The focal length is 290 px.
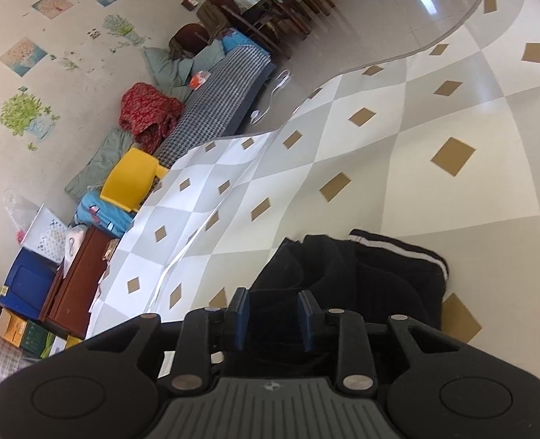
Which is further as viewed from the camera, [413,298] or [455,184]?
[455,184]

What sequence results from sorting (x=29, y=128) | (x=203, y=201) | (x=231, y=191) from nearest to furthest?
(x=231, y=191)
(x=203, y=201)
(x=29, y=128)

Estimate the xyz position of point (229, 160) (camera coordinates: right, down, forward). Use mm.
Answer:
(-136, -200, 963)

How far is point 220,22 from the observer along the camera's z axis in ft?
6.164

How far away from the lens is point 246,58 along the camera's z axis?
6.200 feet

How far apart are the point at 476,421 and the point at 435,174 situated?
30.0 cm

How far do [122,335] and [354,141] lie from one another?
18.56 inches

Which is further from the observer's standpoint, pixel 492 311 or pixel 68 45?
pixel 68 45

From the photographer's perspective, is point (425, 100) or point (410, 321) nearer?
point (410, 321)

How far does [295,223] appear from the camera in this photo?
420mm

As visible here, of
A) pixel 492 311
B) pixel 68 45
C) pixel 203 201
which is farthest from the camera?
pixel 68 45

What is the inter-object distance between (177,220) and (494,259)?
0.860 metres

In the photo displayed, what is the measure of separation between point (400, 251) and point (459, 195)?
0.085 m

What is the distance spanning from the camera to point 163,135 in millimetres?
1447

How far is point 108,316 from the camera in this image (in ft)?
2.507

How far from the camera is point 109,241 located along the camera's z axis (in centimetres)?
109.8

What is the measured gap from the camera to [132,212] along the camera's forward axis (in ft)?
3.519

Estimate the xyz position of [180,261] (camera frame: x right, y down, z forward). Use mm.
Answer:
(-211, 97, 659)

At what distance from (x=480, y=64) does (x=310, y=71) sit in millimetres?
1487

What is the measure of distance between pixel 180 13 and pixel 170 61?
3.284 feet

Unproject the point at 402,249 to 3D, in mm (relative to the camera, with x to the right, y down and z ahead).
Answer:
(129, 28, 264)

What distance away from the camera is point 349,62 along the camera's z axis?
1373 millimetres

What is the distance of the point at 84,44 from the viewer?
5.519 feet
